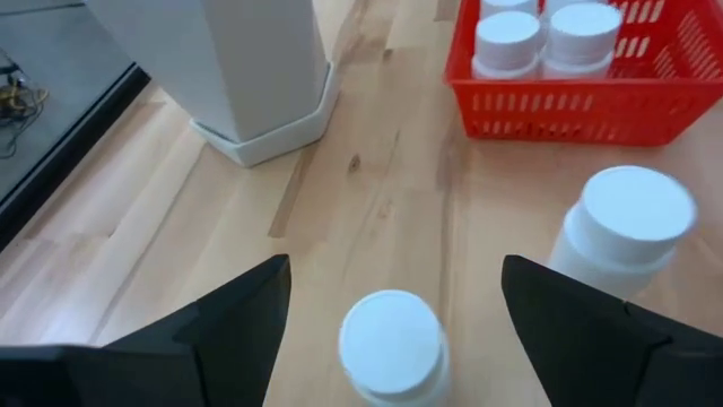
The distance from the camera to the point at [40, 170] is fifteen inches.
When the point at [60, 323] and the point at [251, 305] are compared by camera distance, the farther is the point at [60, 323].
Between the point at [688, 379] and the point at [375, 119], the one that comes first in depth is the point at [688, 379].
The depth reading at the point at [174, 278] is eleven inches.
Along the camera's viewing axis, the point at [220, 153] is fourteen inches out.
